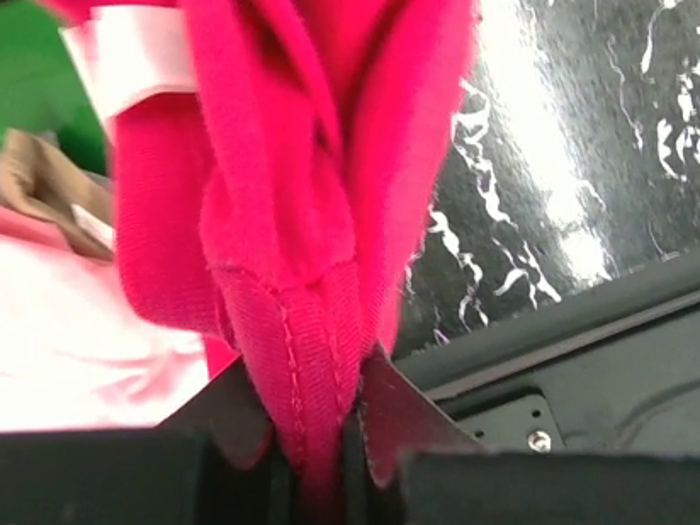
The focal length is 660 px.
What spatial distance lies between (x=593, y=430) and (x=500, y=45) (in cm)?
26.6

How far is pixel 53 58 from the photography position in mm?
370

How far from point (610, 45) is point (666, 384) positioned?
22.6 cm

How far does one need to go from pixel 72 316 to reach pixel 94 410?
6.0 cm

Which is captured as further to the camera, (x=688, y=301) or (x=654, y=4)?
(x=688, y=301)

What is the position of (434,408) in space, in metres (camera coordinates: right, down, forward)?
(0.011, 0.019, 0.087)

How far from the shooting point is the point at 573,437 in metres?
0.462

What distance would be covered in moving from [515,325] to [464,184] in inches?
4.02

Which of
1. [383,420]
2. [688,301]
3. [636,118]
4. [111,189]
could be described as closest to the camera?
[383,420]

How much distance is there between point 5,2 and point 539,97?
313 mm

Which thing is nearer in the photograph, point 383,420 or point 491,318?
point 383,420

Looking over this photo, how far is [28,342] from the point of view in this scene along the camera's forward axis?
36.3 centimetres

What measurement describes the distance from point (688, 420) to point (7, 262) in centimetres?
43.7

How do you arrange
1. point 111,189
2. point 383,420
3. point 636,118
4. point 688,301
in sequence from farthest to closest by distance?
point 688,301 → point 636,118 → point 111,189 → point 383,420

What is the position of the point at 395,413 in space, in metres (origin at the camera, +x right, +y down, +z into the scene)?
(0.006, 0.019, 0.086)

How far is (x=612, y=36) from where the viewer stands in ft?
1.225

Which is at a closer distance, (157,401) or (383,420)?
(383,420)

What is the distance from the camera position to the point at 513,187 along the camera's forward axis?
40.5cm

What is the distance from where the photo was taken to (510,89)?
1.260ft

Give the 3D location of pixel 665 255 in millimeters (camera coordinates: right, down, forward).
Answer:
(198, -5, 420)

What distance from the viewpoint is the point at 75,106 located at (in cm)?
37.8

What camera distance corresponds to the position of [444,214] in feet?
1.347

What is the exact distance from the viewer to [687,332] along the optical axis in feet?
1.428
